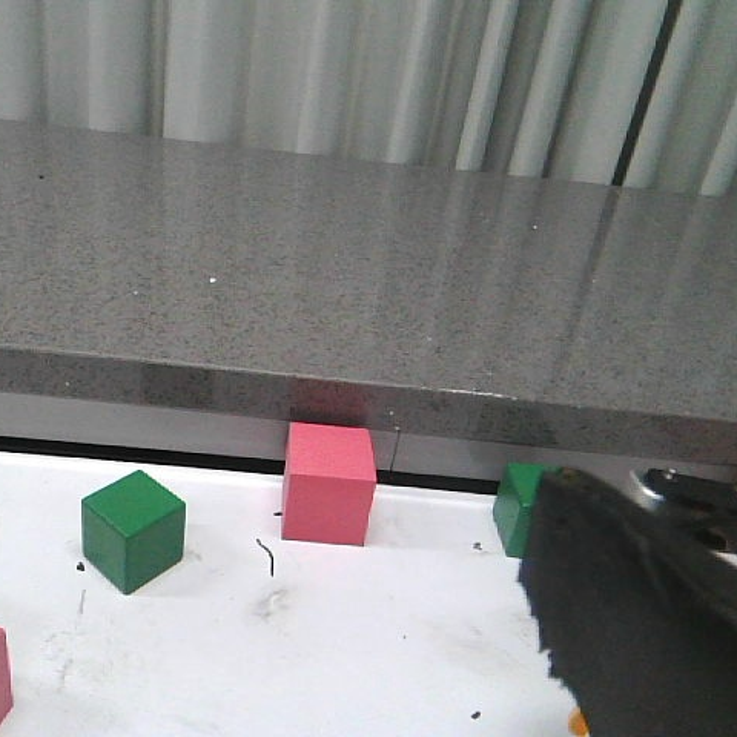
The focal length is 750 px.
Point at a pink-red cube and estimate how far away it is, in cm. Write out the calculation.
Location: (329, 475)
Edge pixels: (324, 541), (334, 427)
Size in the image = √((334 - 324)² + (541 - 427)²) = 114 px
True size ≈ 7.9 cm
Depth = focal length × true size / size in the image = 750 × 7.9 / 114 = 52.0 cm
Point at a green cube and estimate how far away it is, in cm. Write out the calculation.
Location: (131, 518)
Edge pixels: (86, 558), (179, 499)
Size in the image = √((179 - 86)² + (558 - 499)²) = 110 px
True size ≈ 7.4 cm
Depth = focal length × true size / size in the image = 750 × 7.4 / 110 = 50.5 cm
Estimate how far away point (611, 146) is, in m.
1.10
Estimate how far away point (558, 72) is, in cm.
106.1
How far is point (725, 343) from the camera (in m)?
0.67
